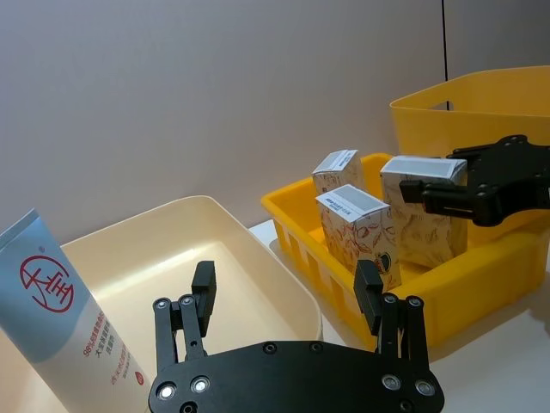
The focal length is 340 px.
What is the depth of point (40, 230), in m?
0.214
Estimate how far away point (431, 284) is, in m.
0.217
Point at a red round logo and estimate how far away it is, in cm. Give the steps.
Position in the image: (45, 277)
Opposite edges: (29, 258), (68, 308)
Span in pixels = √((68 − 29)² + (308 − 258)²) = 63 px
True span ≈ 3.7 cm
Distance = focal length × true span / span in pixels = 340 × 3.7 / 63 = 20.0 cm
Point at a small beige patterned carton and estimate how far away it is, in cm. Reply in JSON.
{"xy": [356, 219], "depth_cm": 25.0}
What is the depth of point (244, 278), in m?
0.386
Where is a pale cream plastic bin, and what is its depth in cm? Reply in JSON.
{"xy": [140, 260], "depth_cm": 45.7}
